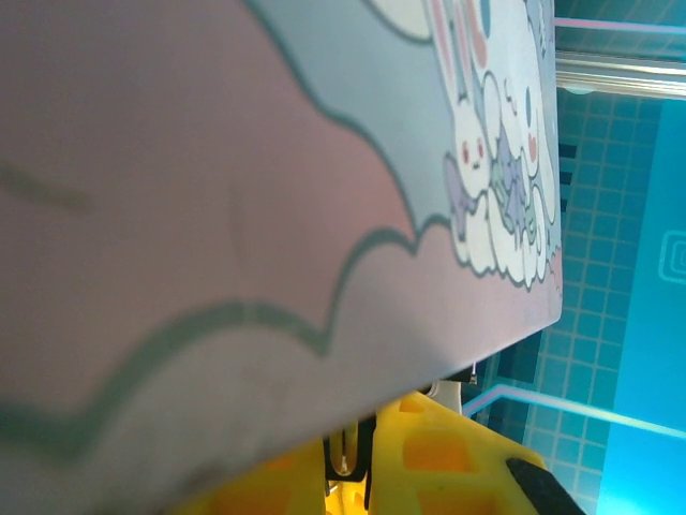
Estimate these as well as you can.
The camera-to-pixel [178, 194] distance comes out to 4.0 cm.
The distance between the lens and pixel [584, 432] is 59.0 cm.
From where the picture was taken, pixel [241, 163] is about 4.5 cm away.
